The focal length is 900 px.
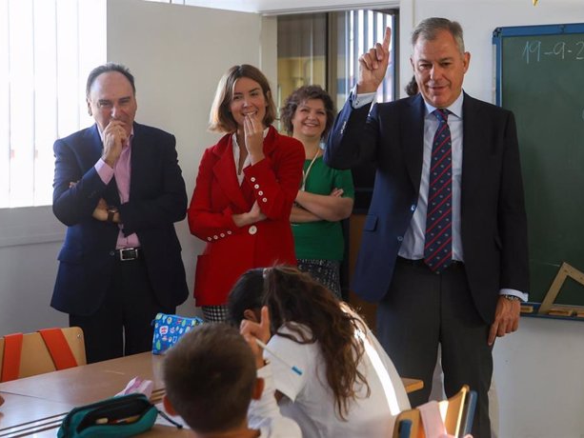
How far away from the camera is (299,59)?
21.0 ft

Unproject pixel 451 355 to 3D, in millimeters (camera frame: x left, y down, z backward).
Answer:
(-564, 485, -3179)

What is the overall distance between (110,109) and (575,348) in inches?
94.5

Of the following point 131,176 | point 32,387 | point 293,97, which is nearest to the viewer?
point 32,387

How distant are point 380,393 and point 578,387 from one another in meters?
2.19

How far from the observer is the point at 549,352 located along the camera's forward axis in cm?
429

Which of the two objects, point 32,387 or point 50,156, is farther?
point 50,156

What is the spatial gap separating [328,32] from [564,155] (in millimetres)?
2774

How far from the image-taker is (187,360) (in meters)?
1.86

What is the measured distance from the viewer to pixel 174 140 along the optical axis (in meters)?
4.02

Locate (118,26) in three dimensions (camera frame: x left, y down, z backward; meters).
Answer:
(0.86, -0.96, -4.47)

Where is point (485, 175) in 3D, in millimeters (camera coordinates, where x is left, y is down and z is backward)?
(-679, -152, -3146)

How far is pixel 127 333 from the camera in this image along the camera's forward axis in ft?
12.4

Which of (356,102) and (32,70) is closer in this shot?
(356,102)

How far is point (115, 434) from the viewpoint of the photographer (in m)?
2.22

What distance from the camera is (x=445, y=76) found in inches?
124

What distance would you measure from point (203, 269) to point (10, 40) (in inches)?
54.0

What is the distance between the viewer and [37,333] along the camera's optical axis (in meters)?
3.18

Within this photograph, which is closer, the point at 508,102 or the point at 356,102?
the point at 356,102

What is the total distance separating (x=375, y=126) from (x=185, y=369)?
5.47 feet

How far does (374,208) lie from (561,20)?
1.50 meters

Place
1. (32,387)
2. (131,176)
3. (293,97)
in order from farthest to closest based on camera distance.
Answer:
(293,97), (131,176), (32,387)

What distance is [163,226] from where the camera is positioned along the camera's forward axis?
3.85 metres
